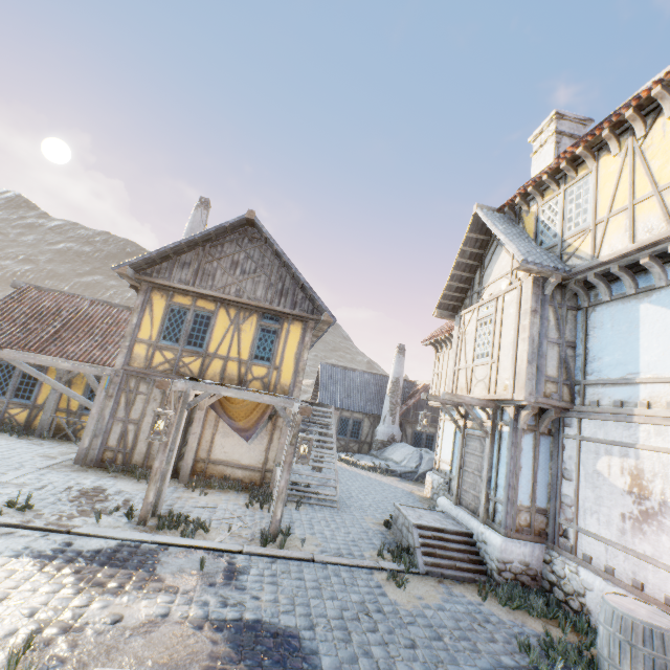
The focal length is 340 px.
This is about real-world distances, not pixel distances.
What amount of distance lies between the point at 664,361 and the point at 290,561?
7855 millimetres

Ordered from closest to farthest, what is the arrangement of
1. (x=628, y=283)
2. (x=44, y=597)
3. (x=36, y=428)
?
(x=44, y=597) → (x=628, y=283) → (x=36, y=428)

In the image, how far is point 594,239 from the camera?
23.7 feet

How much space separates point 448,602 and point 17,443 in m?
13.5

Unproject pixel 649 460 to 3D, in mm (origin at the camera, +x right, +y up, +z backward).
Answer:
(5502, -2188, -5859)

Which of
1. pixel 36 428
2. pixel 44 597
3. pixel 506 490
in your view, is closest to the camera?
pixel 44 597

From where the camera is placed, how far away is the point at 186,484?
988cm

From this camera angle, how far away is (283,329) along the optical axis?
11.8 metres

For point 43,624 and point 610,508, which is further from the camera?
point 610,508

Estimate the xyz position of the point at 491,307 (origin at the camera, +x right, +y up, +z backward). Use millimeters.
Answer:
(4519, 801, -9672)

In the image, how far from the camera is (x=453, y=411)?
1446 cm

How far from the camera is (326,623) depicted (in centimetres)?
494

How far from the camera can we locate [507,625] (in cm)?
580

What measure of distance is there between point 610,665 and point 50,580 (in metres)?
7.83

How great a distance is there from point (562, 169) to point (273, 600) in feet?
36.0

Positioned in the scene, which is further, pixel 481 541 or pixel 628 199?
pixel 481 541

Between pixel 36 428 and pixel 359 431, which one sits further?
pixel 359 431

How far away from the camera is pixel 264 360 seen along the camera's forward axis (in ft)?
37.8

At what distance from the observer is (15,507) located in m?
6.62

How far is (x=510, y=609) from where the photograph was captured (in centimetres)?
635

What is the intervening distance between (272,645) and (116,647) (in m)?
1.81

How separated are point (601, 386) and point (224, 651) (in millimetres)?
7998

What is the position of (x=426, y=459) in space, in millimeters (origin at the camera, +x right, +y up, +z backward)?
(5144, -6967, -18812)
